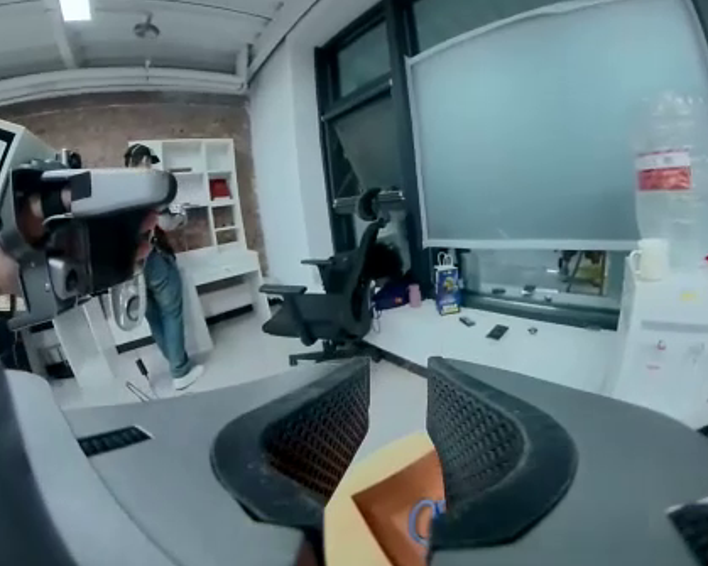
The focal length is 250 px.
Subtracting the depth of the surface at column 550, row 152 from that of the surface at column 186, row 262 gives 1.36 metres.
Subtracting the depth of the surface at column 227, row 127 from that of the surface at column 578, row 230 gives -1.53 metres.
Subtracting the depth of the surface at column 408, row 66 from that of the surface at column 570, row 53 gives -0.64 metres.
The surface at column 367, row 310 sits 1.49 metres from the camera.
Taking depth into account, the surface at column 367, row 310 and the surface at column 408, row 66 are 1.56 metres apart.
